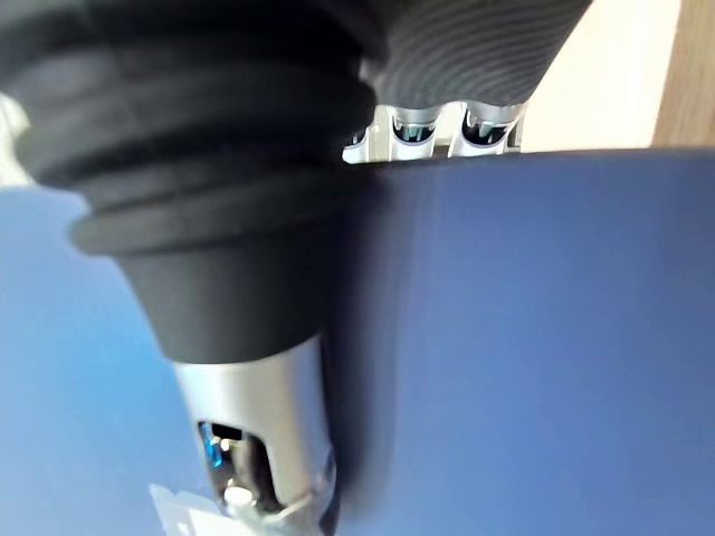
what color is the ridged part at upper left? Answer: It's black.
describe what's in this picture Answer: A blurry close-up of a ridged black part with a slotted silver metal end in front of a large smooth blue surface, with a row of small silver and white cylindrical parts behind it.
Along the viewing direction, how far away is the spot @ (536, 334) (centimetres)? Leave out the unit. Answer: 8.2
From where the camera sits, does the surface at (89, 458) lie nearer than the surface at (322, 141)? Reply YES or NO. Answer: NO
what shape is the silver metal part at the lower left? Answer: Cylindrical
Could you estimate how far the surface at (336, 112) is from the camera (centimetres)? Leave out the unit. Answer: 6.1
